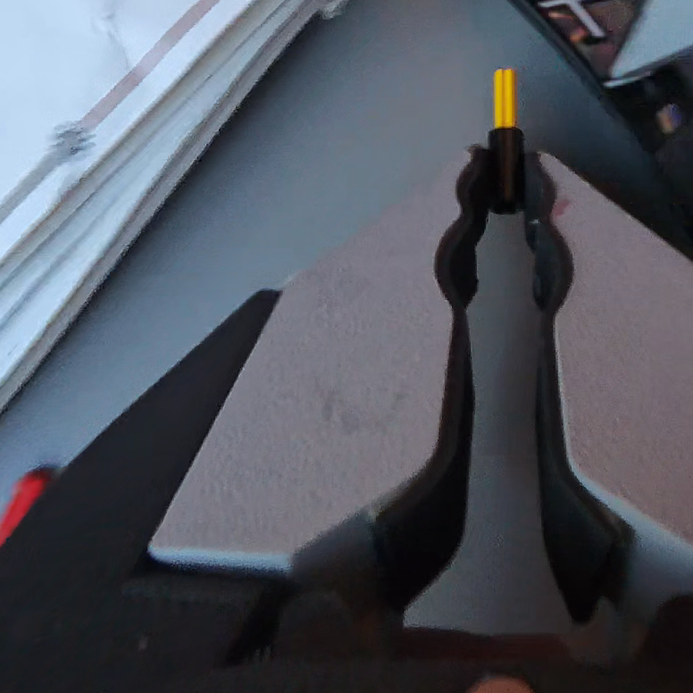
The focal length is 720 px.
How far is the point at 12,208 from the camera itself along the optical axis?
0.12 m

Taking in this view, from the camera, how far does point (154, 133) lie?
5.00 inches

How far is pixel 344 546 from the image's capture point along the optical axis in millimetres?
71

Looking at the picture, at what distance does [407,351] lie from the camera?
8.8 centimetres

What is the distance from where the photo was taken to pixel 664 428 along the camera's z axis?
0.240ft

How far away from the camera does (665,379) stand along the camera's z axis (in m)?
0.08

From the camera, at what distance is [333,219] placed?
0.15m

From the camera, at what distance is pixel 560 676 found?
0.06 m
